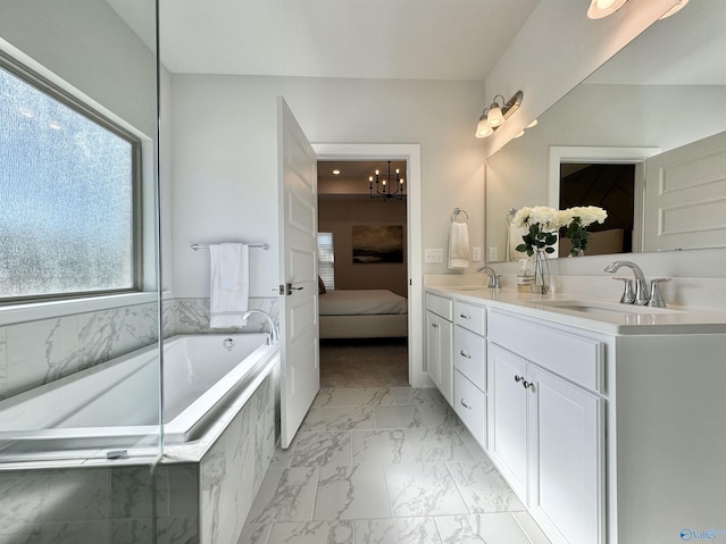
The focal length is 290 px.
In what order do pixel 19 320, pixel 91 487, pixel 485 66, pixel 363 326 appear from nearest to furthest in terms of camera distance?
pixel 91 487
pixel 19 320
pixel 485 66
pixel 363 326

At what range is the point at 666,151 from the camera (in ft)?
3.65

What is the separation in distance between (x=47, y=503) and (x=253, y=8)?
8.00ft

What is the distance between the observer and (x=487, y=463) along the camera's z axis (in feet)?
4.82

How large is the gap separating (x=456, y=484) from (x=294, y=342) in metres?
1.09

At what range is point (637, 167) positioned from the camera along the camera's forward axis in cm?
122

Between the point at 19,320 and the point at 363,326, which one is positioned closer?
the point at 19,320

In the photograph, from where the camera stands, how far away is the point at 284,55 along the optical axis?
6.95ft

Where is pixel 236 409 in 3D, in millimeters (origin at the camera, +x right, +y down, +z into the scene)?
(-505, 550, 1152)

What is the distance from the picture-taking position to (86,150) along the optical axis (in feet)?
4.02

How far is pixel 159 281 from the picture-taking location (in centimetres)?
117

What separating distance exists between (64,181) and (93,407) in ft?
2.88

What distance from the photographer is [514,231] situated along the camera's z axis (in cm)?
211

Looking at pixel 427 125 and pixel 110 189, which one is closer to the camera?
pixel 110 189

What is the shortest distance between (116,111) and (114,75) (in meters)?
0.17

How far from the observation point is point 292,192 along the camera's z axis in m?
1.76

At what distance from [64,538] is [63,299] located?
812 millimetres

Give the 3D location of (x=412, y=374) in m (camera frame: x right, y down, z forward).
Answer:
(0.41, 0.85, 2.40)

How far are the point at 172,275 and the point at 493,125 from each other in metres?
2.72

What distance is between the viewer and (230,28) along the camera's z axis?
190 cm

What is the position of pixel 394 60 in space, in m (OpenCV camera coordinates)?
(0.24, -1.58, 2.16)

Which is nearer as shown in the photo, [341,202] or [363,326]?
[363,326]

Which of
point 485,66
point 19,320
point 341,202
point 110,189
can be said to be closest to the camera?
point 19,320
